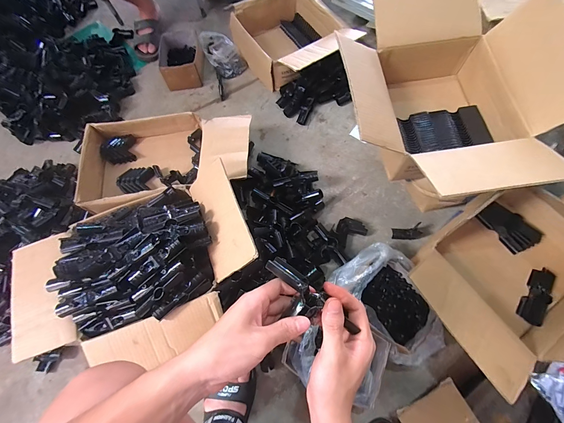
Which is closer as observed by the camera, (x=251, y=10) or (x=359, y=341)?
(x=359, y=341)

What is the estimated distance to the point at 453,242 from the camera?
2.357 feet

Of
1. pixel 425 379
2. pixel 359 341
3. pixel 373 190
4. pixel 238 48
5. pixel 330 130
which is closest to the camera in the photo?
pixel 359 341

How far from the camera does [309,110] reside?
0.96 m

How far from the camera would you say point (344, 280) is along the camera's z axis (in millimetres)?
659

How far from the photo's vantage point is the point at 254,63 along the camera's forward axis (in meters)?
1.02

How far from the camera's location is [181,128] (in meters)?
0.89

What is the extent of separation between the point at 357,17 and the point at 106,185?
1155 mm

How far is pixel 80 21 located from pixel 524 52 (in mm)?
1642

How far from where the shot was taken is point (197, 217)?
614 mm

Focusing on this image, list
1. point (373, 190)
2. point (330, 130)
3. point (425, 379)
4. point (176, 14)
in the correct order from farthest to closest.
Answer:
point (176, 14), point (330, 130), point (373, 190), point (425, 379)

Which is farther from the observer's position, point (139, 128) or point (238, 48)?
point (238, 48)

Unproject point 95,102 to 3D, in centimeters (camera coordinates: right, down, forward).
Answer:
(-65.6, -38.5, 97.7)

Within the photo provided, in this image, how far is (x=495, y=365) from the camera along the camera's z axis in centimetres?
50.3

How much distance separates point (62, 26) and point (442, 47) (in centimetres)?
149.8

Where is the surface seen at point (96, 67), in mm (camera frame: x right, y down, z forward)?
(-684, -530, 1022)

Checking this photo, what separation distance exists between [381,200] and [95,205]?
0.80 meters

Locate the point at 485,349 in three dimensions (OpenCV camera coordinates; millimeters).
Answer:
(378, 256, 516)

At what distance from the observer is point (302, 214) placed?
0.76 meters

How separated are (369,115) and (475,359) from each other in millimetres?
496

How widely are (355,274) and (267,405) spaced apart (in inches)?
14.54

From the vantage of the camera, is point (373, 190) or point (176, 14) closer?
point (373, 190)

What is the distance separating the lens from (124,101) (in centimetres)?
101.8
